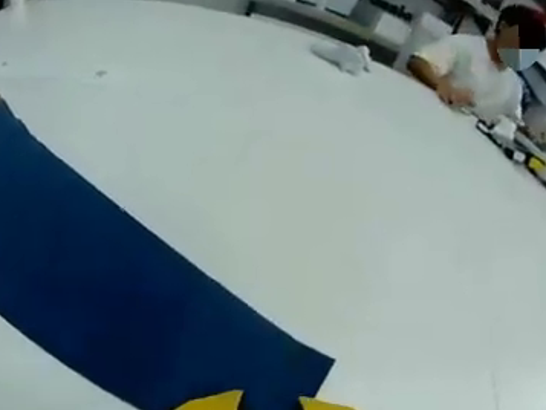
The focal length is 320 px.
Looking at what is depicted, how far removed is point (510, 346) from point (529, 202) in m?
0.489

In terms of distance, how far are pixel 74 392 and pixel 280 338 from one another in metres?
0.132

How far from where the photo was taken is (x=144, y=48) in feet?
1.540

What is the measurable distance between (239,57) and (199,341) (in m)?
0.495

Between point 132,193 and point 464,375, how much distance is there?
1.040 feet

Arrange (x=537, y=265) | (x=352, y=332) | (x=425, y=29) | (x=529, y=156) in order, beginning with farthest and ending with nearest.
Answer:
(x=425, y=29)
(x=529, y=156)
(x=537, y=265)
(x=352, y=332)

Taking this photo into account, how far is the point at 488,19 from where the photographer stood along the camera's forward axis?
5.005ft

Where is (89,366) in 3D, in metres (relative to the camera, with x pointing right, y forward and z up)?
(-0.104, 0.143, -0.088)

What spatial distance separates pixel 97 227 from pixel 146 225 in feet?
0.122

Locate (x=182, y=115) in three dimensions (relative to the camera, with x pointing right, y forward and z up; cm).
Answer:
(-9.9, 34.3, 10.2)

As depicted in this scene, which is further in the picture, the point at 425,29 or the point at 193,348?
the point at 425,29

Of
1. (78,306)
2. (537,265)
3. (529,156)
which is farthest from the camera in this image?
(529,156)

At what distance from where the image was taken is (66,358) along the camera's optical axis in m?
0.141

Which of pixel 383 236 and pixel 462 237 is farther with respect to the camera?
pixel 462 237

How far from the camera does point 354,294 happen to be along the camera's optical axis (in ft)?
0.783

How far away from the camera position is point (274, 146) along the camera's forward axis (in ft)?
1.144

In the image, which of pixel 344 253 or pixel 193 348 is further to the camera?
pixel 344 253

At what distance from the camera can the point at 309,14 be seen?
5.552ft

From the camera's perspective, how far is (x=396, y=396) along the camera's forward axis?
0.185 m

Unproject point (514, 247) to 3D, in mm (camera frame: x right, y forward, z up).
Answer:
(372, 393, -51)

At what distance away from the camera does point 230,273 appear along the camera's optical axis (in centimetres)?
22.0

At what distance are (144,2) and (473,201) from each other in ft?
3.061

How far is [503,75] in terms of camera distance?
98.0 cm
